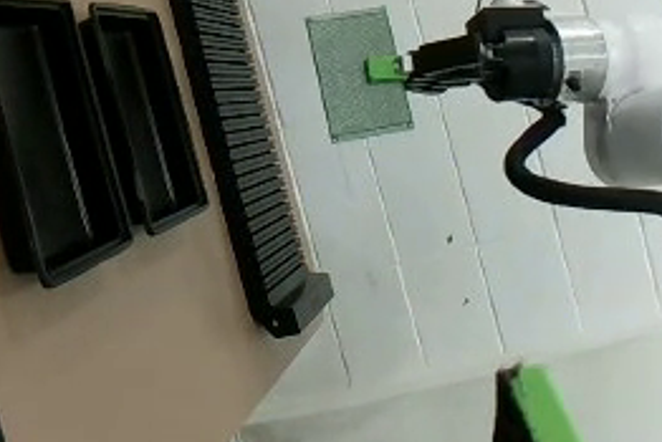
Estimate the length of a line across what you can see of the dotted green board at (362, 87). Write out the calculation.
Real size ≈ 11.2 cm
Opposite edges: (347, 13), (372, 134)
Size in the image = sqrt((372 - 347)^2 + (134 - 13)^2) = 124 px
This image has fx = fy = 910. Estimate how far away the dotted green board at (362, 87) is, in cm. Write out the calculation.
Depth = focal length * real size / size in the image = 910 * 11.2 / 124 = 82.2 cm
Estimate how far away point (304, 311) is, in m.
0.980
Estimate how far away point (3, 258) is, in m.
0.549
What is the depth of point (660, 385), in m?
1.908
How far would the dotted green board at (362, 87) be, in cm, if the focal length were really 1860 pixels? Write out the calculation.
Depth = focal length * real size / size in the image = 1860 * 11.2 / 124 = 168.0 cm
